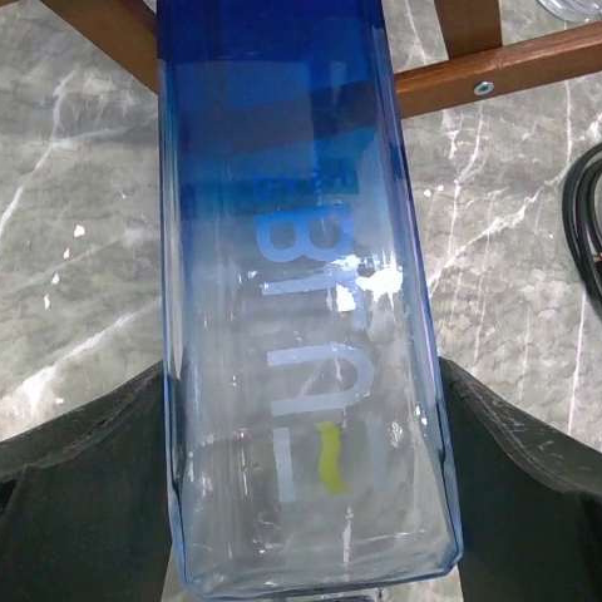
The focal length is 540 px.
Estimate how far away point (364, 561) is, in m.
0.108
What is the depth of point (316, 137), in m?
0.140
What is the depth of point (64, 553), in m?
0.072
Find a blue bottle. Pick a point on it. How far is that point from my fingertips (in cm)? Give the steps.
Where the fingertips would meet: at (320, 368), depth: about 14.9 cm
Blue bottle: at (315, 496), depth: about 11.2 cm
Ahead = object depth - fingertip depth = 11.2 - 14.9 = -3.7 cm
Right of the fingertips: about 0.1 cm
Down from the fingertips: about 2.2 cm
Total distance = sqrt(ahead^2 + right^2 + down^2) = sqrt((-3.7)^2 + 0.1^2 + 2.2^2) = 4.3 cm
